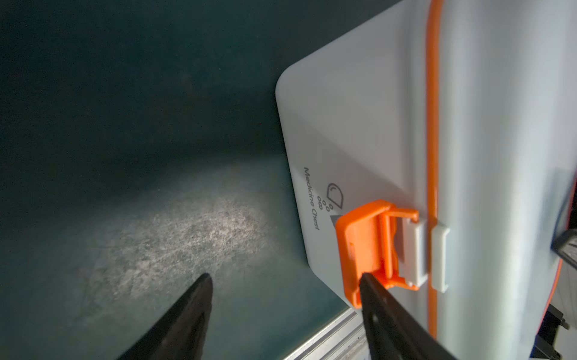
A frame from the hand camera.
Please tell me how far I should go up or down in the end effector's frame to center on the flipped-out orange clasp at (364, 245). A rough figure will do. Jog 11 mm up.
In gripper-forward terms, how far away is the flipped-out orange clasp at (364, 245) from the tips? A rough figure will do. Still 15 mm.
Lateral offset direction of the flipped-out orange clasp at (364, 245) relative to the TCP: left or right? That's right.
